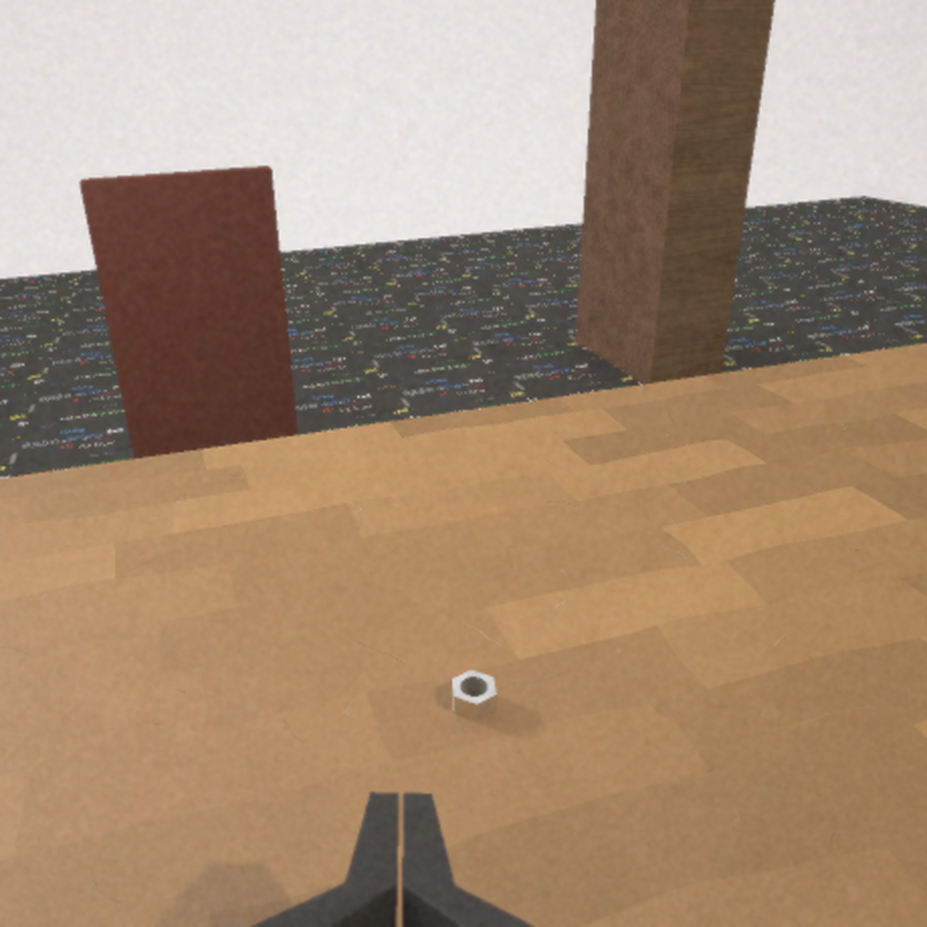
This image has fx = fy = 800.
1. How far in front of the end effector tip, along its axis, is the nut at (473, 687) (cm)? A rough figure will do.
about 7 cm
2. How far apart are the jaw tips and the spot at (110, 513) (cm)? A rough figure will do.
about 19 cm
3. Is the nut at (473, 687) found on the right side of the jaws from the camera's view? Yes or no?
yes
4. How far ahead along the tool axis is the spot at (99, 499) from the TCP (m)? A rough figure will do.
about 0.16 m
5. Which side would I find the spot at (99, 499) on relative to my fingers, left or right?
left
